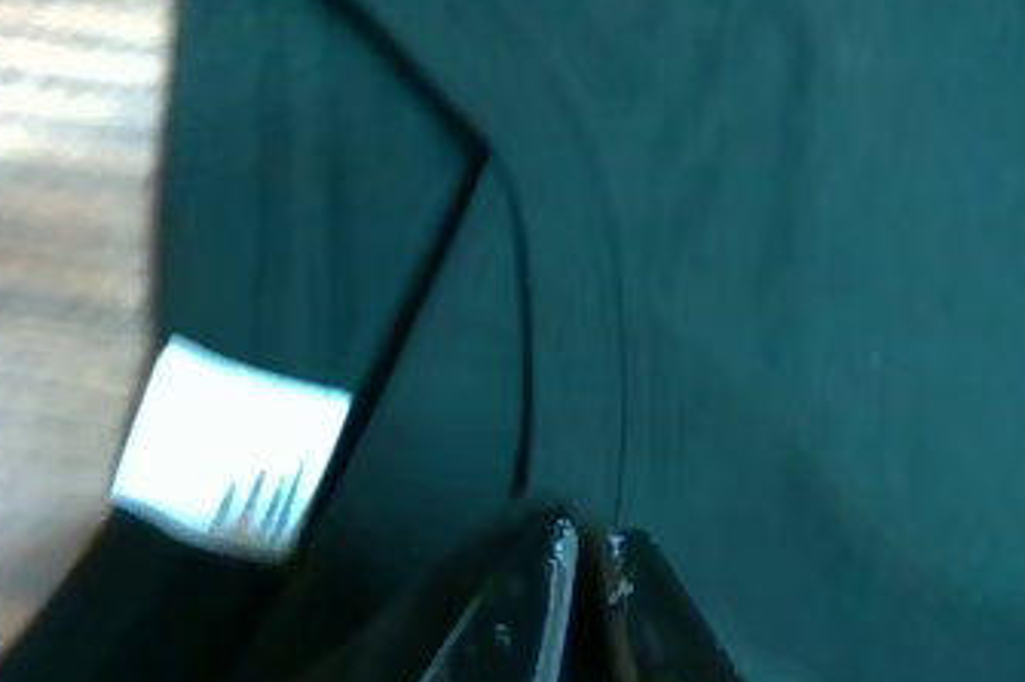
(1) How far off is the white label near (234,435) from whoever took this picture, in centimetres? Round it. Tell me briefly.
Solution: Close to 17 centimetres.
(2) How wide is the white label near (234,435), for grasping purposes, in centimetres? Round it. Tell me briefly.
Solution: Probably around 3 centimetres.
